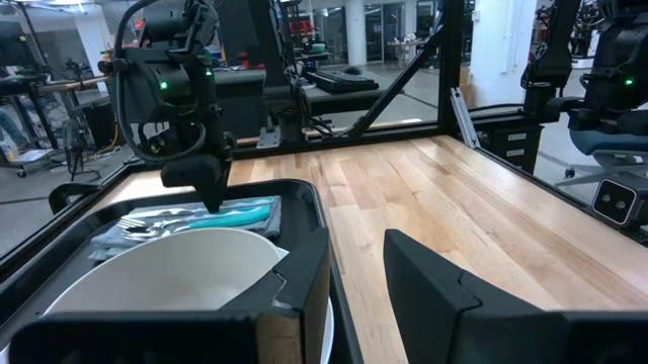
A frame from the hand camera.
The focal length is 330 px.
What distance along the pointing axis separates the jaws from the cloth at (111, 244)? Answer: About 0.278 meters.
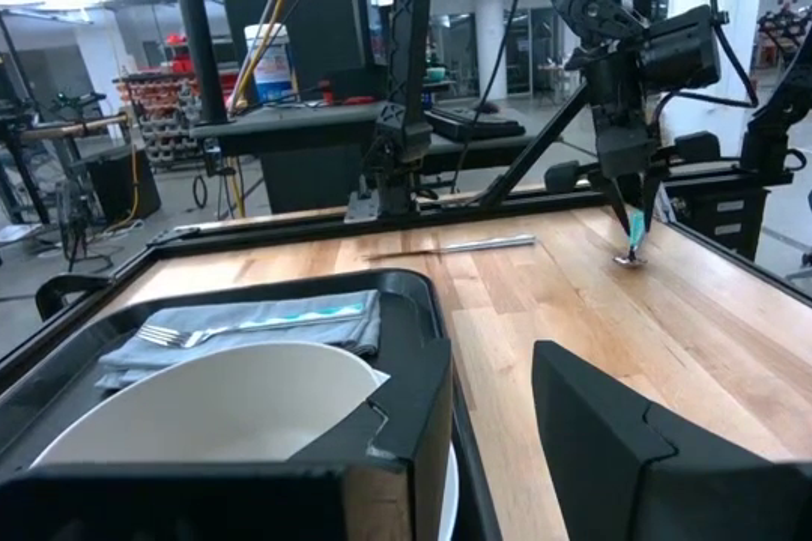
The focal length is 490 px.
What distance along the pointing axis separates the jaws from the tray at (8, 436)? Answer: About 0.198 meters.
